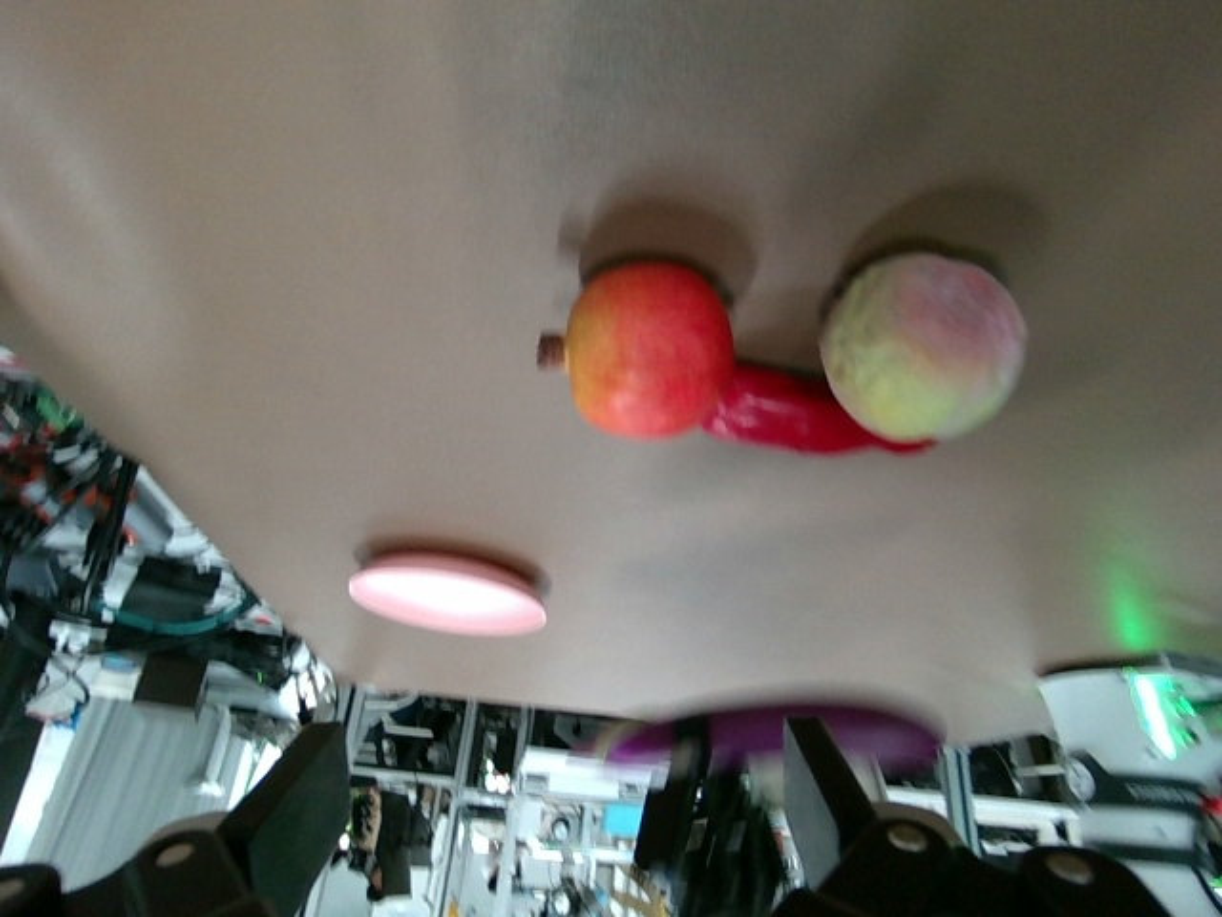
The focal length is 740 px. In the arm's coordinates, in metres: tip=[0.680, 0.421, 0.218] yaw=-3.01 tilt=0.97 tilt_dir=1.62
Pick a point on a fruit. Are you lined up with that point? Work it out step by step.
Fruit: at (646, 344)
Spot straight below the gripper: (648, 101)
Offset right in the picture ≈ 0.006 m
Offset up in the picture ≈ -0.073 m
Picture right, in the arm's axes = (cos(yaw), sin(yaw)) = (cos(-3.01), sin(-3.01)) = (-0.991, -0.131)
Picture up, in the arm's axes = (-sin(yaw), cos(yaw)) = (0.131, -0.991)
Move = offset right · picture right + offset up · picture up = 0.006 · (-0.991, -0.131) + (-0.073) · (0.131, -0.991) = (-0.016, 0.072) m
New position = tip + move = (0.680, 0.421) + (-0.016, 0.072) = (0.664, 0.493) m
Distance to move = √((-0.016)² + 0.072²) = 0.074 m
Lined up (within 0.02 m)? 0.074 ≥ 0.02, so no
